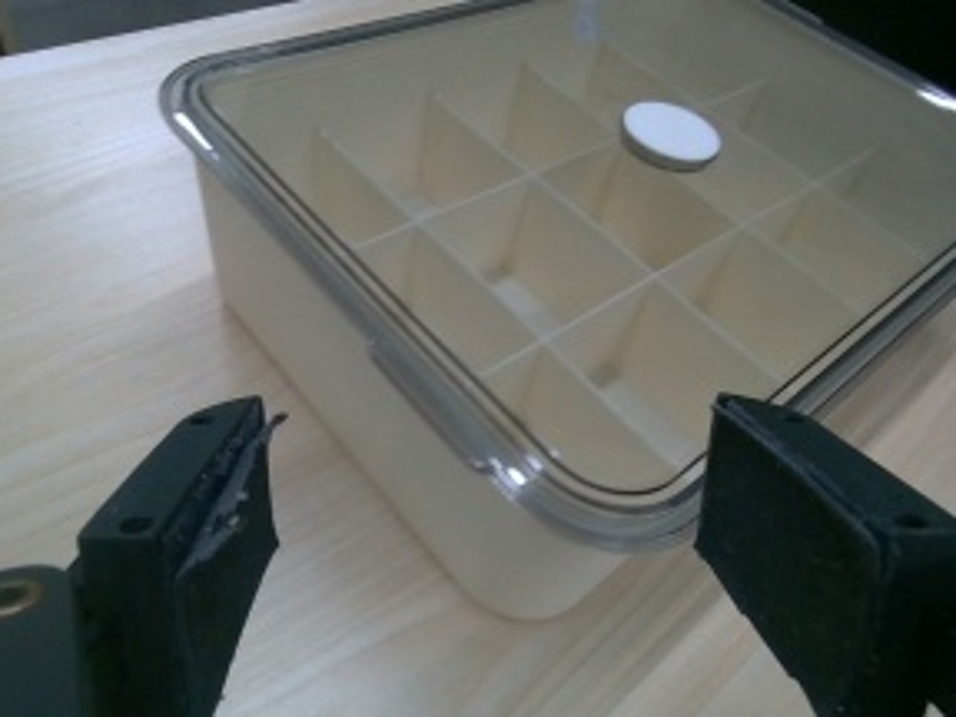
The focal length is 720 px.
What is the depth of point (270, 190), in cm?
19.4
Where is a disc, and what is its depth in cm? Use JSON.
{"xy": [672, 137], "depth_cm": 24.9}
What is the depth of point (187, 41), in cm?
38.6
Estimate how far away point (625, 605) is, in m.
0.232
